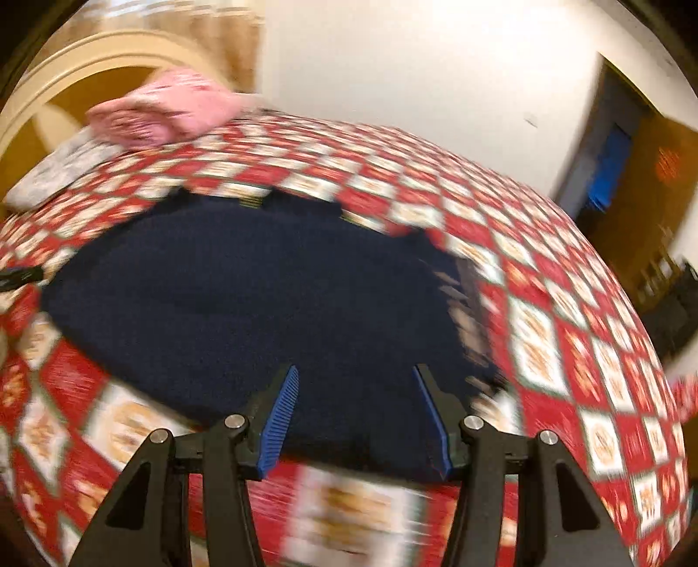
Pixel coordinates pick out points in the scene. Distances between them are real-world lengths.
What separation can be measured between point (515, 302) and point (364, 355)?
238 millimetres

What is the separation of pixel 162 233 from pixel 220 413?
0.754 feet

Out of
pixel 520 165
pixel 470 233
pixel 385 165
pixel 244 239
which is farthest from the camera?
pixel 520 165

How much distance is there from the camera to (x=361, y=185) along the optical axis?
1.629 feet

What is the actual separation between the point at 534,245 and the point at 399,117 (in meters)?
1.65

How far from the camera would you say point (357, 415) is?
172 mm

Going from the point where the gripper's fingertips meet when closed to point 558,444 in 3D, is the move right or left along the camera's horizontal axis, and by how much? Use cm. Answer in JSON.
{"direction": "right", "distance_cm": 6.3}

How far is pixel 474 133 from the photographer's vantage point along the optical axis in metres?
1.56

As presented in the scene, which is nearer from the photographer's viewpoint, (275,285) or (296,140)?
(275,285)

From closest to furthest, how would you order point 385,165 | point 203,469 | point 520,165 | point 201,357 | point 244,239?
point 203,469 → point 201,357 → point 244,239 → point 385,165 → point 520,165

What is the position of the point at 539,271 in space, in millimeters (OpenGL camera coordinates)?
(328, 51, -384)

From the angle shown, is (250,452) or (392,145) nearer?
(250,452)

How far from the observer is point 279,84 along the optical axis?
146.0 centimetres

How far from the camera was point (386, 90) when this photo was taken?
4.775ft

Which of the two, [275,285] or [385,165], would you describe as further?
[385,165]

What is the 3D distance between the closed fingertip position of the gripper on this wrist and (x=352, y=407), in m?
0.06

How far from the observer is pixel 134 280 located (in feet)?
0.68

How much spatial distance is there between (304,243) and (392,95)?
1.86 meters

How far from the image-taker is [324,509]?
0.12 metres

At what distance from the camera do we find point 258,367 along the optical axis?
7.35 inches

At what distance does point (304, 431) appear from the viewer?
15.9cm

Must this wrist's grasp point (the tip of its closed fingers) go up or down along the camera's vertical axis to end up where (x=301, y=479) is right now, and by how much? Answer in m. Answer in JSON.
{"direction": "down", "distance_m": 0.075}

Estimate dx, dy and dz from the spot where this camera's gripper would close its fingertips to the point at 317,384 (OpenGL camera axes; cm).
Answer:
(-2.6, -2.4, -5.6)

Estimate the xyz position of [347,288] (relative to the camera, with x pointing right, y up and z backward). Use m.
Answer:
(-0.004, 0.012, -0.253)

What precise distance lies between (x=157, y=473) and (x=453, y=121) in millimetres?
2172

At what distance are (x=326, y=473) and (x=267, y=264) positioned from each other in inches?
7.71

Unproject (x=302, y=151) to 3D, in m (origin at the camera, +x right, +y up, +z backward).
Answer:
(-0.126, 0.385, -0.608)
